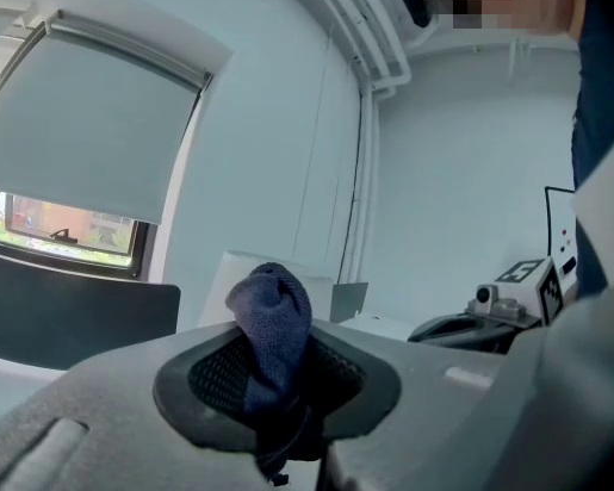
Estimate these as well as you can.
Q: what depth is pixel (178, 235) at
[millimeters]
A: 396 mm
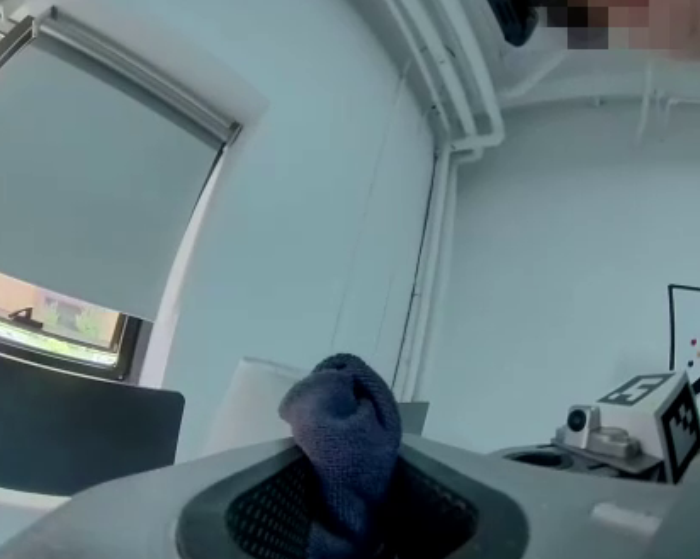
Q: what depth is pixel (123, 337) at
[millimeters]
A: 574 mm
